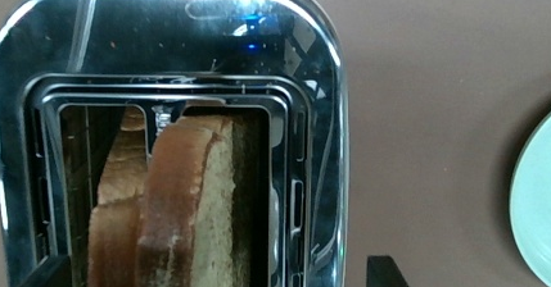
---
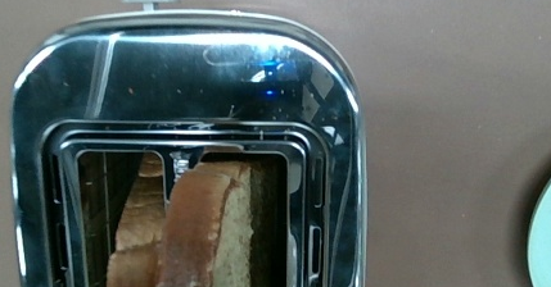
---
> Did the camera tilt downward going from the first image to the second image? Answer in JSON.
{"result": "no"}
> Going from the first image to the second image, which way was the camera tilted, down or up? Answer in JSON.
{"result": "up"}
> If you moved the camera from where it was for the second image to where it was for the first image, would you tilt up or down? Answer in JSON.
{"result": "down"}
